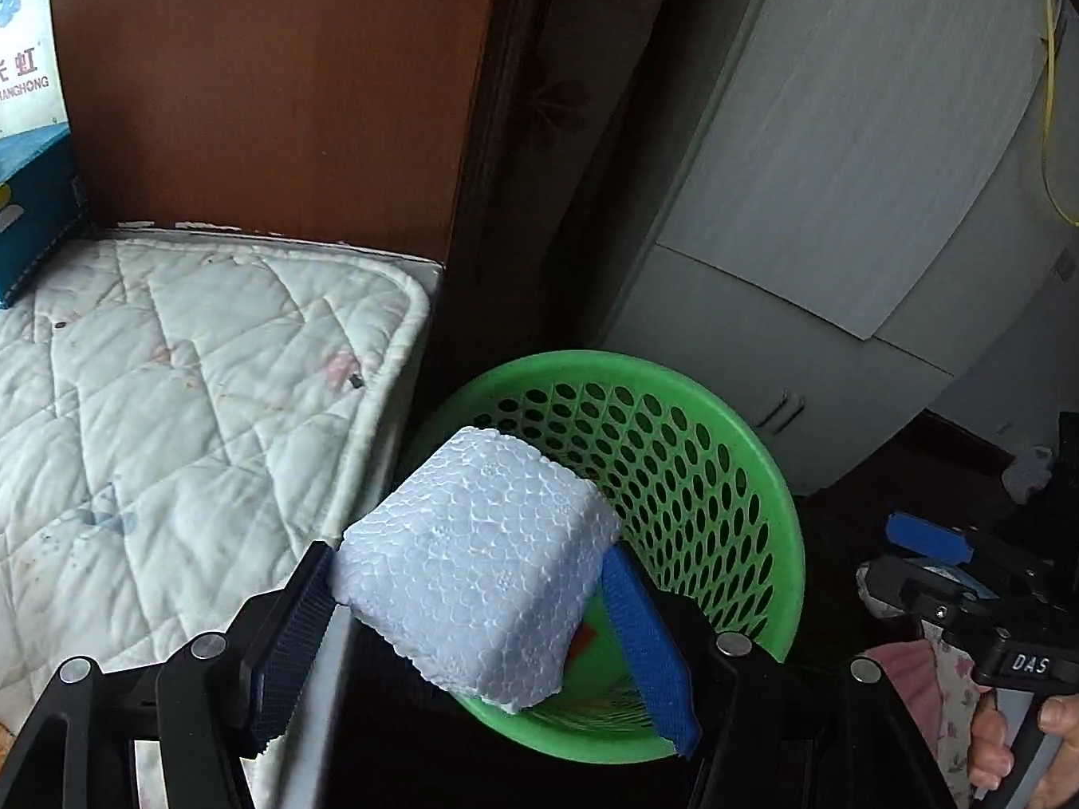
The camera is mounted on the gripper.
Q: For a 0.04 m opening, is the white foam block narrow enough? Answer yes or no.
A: No
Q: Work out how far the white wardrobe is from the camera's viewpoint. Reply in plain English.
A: The camera is 0.407 m from the white wardrobe.
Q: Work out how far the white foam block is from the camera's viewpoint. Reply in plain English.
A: Close to 0.113 m.
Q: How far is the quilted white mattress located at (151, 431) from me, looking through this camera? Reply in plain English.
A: Its depth is about 0.209 m.
